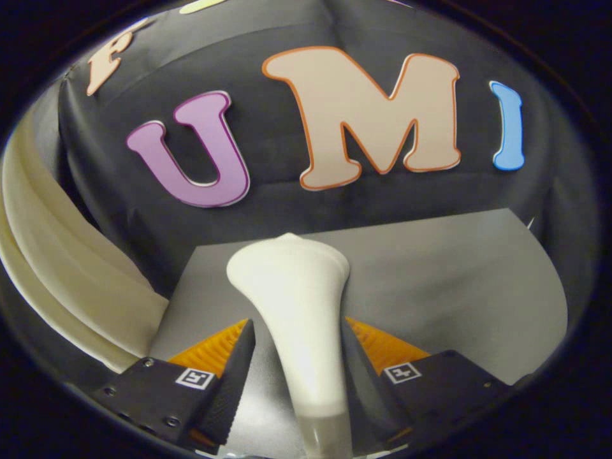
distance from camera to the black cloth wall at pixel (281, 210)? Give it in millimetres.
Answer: 457 millimetres
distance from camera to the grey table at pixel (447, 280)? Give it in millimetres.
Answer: 219 millimetres
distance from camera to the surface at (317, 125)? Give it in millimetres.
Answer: 314 millimetres
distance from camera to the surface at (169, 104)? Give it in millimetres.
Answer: 255 millimetres
